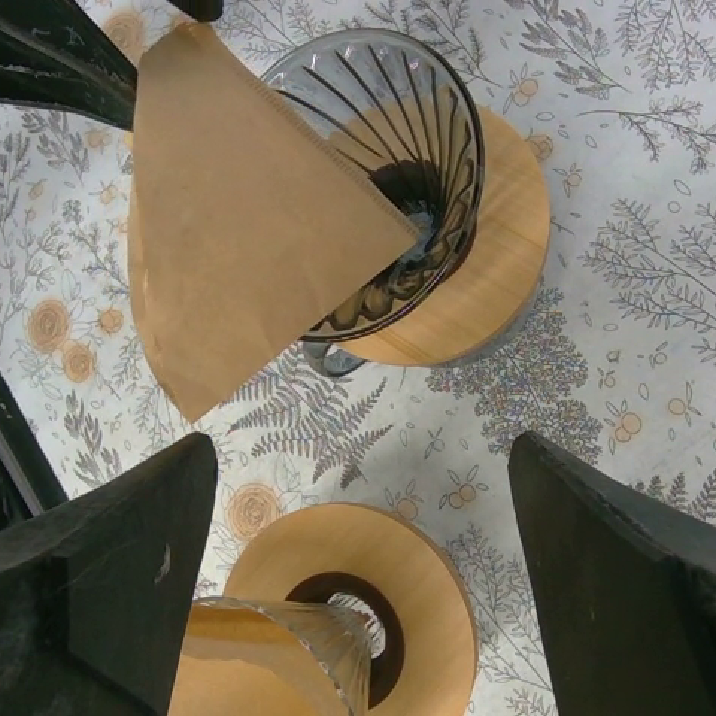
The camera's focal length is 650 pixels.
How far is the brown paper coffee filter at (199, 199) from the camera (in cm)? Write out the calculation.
True size ≈ 8.3 cm
Opposite edges: (134, 121), (307, 331)
Size in pixels = √((307 − 134)² + (331 − 121)²) = 272 px
Distance from the camera = focal length × true size ÷ size in pixels = 650 × 8.3 ÷ 272 = 19.8 cm
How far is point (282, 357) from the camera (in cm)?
41.2
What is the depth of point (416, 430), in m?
0.378
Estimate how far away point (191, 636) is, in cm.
21.4
